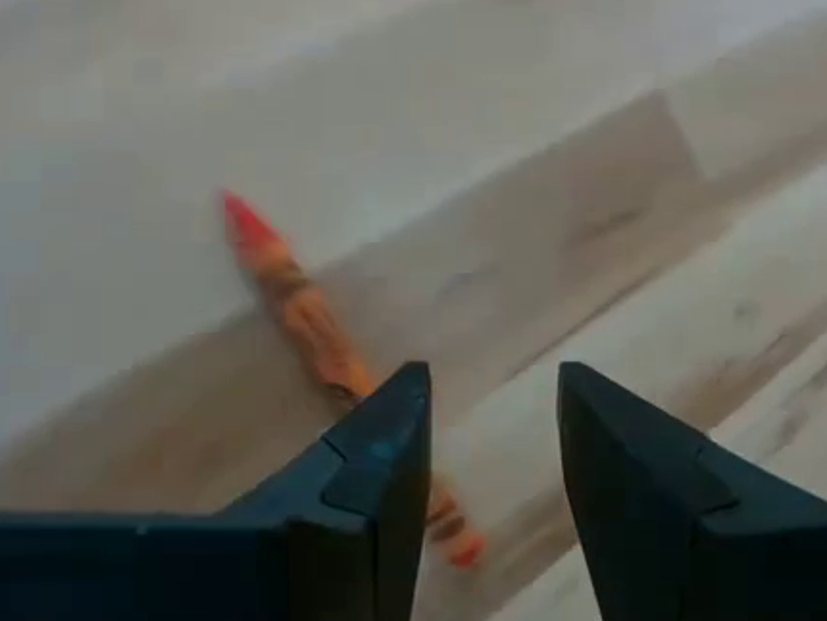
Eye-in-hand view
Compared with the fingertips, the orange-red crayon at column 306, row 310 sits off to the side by 39 millimetres to the left.
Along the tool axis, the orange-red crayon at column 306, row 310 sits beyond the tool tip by 24 millimetres.
